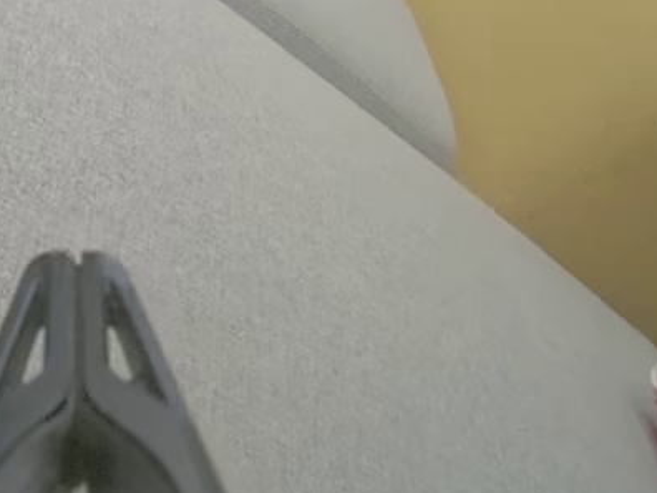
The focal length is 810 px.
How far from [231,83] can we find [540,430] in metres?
0.23

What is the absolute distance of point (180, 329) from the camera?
276mm

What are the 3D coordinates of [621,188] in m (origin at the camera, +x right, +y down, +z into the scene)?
(0.267, -0.057, 0.885)

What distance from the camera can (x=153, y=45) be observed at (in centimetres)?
38.1

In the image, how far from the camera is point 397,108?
845mm

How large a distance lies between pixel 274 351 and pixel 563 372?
261 millimetres

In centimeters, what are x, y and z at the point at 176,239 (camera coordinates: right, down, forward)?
(-5.5, -0.2, 30.1)

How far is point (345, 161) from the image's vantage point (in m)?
0.47

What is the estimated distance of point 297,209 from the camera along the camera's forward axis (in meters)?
0.39

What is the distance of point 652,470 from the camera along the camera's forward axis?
1.785 feet

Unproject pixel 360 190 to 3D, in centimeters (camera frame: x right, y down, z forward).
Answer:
(1.6, -3.1, 45.9)

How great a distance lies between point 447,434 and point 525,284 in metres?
0.22

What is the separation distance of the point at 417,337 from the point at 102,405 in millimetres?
333

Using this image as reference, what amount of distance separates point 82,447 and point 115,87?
0.27 metres

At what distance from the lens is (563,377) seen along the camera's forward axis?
20.39 inches

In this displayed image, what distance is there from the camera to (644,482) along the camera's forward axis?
20.66 inches

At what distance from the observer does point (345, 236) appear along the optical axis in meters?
0.41

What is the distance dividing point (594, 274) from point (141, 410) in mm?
912
